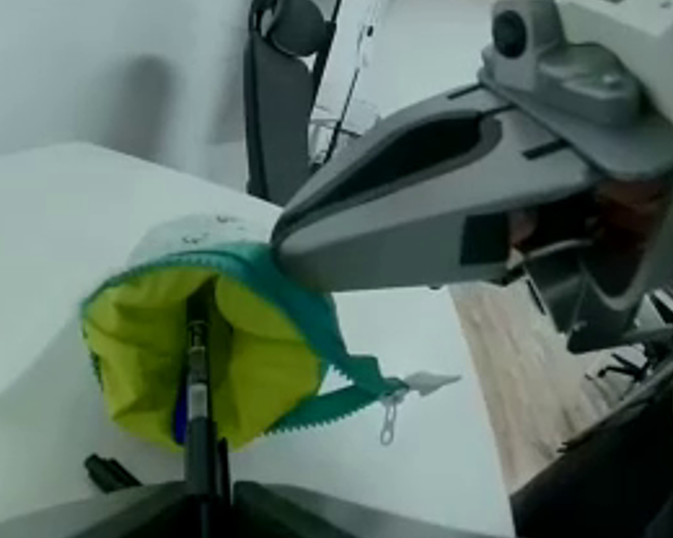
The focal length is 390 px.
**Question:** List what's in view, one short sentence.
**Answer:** A zippered pouch, a black pen-like item, a grey robot gripper, a white table and part of a wood-look floor.

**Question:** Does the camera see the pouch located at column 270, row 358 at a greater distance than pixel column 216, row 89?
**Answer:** no

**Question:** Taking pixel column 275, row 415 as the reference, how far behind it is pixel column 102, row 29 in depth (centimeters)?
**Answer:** 42.6 cm

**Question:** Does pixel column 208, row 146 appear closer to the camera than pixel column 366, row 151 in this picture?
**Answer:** no

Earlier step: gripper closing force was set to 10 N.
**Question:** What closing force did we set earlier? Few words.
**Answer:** 10 N closing force

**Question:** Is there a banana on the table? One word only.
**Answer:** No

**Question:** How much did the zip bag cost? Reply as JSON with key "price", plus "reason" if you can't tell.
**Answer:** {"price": null, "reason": "can't tell the price from the photo"}

